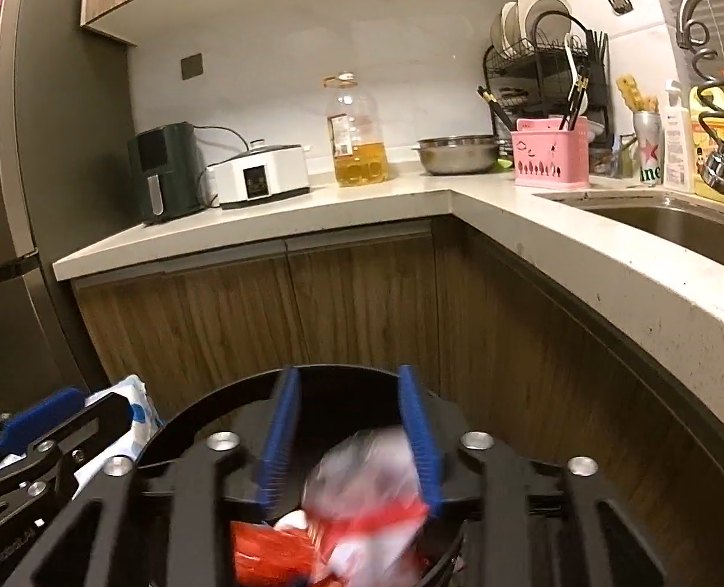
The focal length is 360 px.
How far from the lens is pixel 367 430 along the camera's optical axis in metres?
0.29

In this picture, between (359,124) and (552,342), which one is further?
(359,124)

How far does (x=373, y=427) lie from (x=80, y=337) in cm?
89.5

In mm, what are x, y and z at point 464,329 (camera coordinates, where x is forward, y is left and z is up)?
(759, -224, -79)

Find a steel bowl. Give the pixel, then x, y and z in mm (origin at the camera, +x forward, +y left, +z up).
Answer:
[457, 153], at (938, -274, 396)

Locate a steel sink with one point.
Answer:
(695, 236)

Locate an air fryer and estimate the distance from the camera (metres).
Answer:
(165,171), 0.923 metres

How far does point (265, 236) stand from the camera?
67.8 centimetres

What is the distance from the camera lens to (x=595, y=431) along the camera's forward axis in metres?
0.28

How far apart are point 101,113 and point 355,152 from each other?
2.875 ft

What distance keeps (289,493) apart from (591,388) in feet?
1.03

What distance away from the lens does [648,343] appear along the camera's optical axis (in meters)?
0.17

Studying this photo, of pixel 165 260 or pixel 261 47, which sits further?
pixel 261 47

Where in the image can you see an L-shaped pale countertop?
(295, 212)

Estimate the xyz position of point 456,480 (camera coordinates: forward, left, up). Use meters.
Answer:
(0.071, -0.022, -0.042)

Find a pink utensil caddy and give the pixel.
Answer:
[552, 153]

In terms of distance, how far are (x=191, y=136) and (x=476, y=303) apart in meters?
0.98

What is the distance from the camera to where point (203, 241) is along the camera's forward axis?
26.61 inches

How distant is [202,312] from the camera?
74.9 centimetres

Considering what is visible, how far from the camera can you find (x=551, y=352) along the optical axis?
378mm

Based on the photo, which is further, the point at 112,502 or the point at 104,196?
the point at 104,196

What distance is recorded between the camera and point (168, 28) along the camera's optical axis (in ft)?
2.99

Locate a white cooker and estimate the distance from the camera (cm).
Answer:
[263, 173], 86.6 cm
